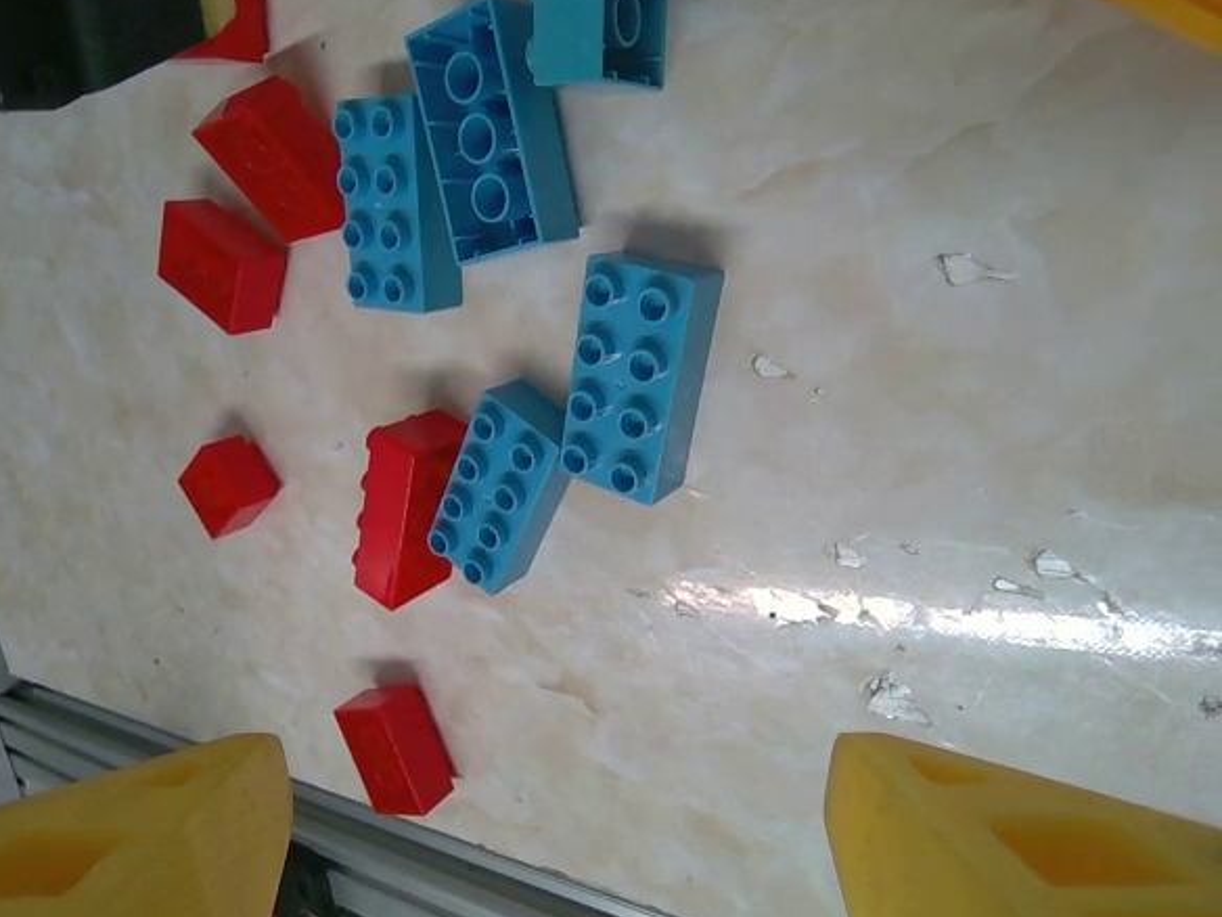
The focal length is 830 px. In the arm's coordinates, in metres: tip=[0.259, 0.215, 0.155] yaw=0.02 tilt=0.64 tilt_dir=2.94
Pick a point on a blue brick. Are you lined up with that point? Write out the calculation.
Blue brick: pixel (494, 124)
Where the gripper would land if lowered straight down: (893, 454)
Error right in the picture ~ -0.104 m
Error up in the picture ~ 0.080 m
Picture right, in the arm's axes = (cos(yaw), sin(yaw)) = (cos(0.02), sin(0.02)) = (1.000, 0.020)
Picture up, in the arm's axes = (-sin(yaw), cos(yaw)) = (-0.020, 1.000)
Move = error right * picture right + error up * picture up = -0.104 * (1.000, 0.020) + 0.080 * (-0.020, 1.000) = (-0.106, 0.078) m
Goal = tip + move = (0.259, 0.215) + (-0.106, 0.078) = (0.153, 0.293) m
Distance to move = sqrt((-0.106)**2 + 0.078**2) = 0.132 m
Lined up (within 0.02 m)? 0.132 >= 0.02, so no
